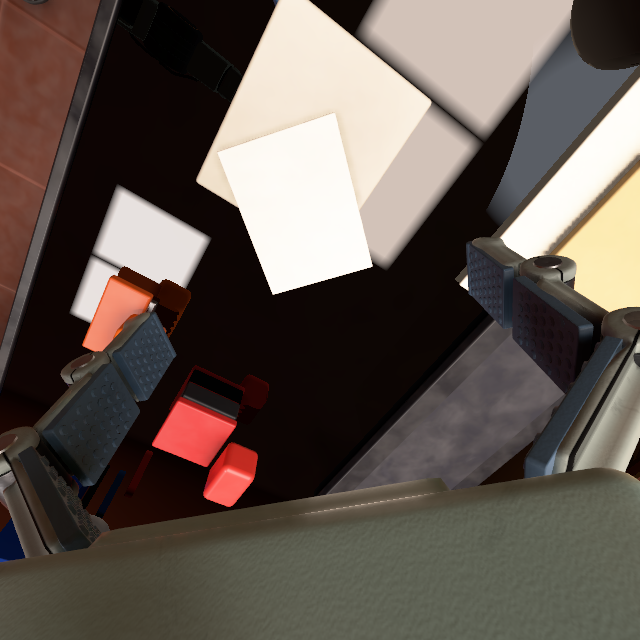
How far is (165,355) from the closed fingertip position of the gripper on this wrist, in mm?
70

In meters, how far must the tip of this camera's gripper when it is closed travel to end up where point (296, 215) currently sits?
0.149

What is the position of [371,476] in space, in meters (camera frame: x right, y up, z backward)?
(0.082, -0.248, -0.599)

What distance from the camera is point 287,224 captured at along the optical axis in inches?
11.89

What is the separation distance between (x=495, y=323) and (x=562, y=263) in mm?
378

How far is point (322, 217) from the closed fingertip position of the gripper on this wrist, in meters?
0.149

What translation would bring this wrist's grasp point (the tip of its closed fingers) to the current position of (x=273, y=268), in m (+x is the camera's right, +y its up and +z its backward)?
(-0.035, 0.035, -0.149)

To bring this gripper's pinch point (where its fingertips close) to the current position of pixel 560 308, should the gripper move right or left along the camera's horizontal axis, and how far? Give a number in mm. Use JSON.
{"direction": "right", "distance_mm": 69}

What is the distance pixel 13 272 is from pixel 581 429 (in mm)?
1611

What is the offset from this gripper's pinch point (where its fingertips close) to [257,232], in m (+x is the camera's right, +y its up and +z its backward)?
(-0.046, 0.062, -0.135)

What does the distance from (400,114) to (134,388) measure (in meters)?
0.248

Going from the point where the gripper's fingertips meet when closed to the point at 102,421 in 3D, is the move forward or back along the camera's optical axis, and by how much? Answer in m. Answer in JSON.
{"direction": "back", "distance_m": 0.044}

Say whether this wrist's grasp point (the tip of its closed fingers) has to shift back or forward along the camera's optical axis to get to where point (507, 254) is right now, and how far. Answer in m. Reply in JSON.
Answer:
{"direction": "back", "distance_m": 0.034}

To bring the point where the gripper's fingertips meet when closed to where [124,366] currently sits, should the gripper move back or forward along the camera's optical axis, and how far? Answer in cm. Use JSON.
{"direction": "back", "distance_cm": 2.5}

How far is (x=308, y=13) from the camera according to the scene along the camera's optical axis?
241 millimetres

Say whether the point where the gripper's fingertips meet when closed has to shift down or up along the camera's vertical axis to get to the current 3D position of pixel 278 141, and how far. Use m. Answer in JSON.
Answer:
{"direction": "up", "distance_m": 0.121}

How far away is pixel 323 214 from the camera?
0.299 m

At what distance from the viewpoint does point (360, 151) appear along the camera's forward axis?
0.920ft

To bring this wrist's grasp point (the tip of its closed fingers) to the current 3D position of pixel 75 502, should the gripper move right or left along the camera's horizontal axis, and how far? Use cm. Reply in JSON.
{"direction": "left", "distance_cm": 5.7}

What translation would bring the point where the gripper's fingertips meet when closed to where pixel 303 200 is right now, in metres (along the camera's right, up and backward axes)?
(-0.009, 0.085, -0.123)
